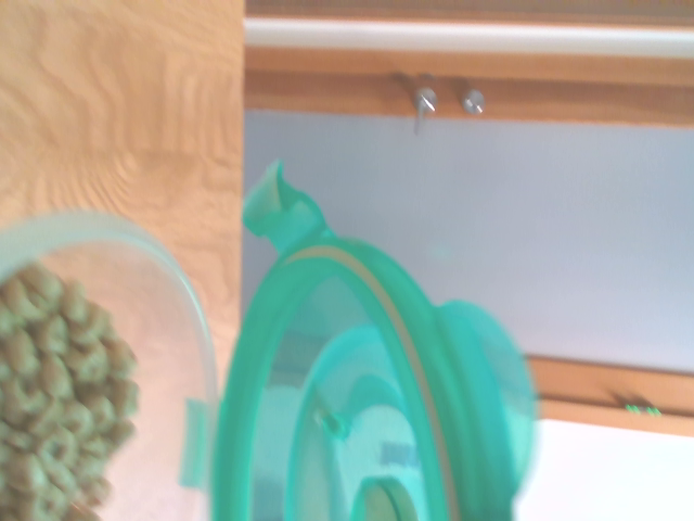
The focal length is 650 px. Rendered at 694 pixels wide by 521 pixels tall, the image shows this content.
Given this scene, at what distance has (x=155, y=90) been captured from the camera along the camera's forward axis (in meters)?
0.323

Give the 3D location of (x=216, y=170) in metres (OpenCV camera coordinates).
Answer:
(-0.077, -0.054, 0.391)

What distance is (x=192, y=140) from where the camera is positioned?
1.181 ft

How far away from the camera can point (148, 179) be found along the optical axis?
32.0cm

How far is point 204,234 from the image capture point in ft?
1.257

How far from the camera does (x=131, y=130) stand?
305mm

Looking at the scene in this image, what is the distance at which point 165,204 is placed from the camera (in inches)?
13.31

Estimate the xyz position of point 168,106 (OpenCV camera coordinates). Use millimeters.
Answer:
(-90, -79, 335)

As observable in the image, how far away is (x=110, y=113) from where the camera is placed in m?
0.288

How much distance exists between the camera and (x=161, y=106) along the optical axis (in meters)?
0.328

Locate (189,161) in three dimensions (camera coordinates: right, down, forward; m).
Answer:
(-0.086, -0.055, 0.359)

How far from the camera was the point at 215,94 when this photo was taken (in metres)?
0.383
